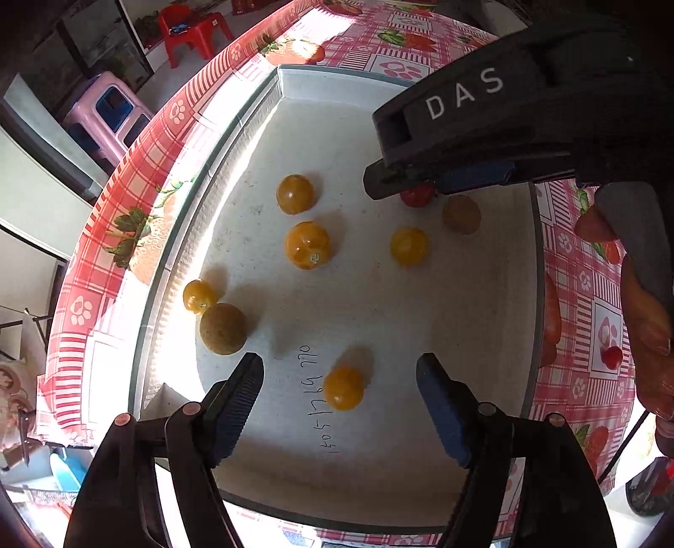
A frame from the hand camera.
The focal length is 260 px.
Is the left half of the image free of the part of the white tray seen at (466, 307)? yes
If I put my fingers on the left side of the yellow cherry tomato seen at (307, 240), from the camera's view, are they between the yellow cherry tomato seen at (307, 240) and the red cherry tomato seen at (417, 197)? no
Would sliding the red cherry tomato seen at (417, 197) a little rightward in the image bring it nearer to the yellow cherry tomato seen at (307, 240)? no
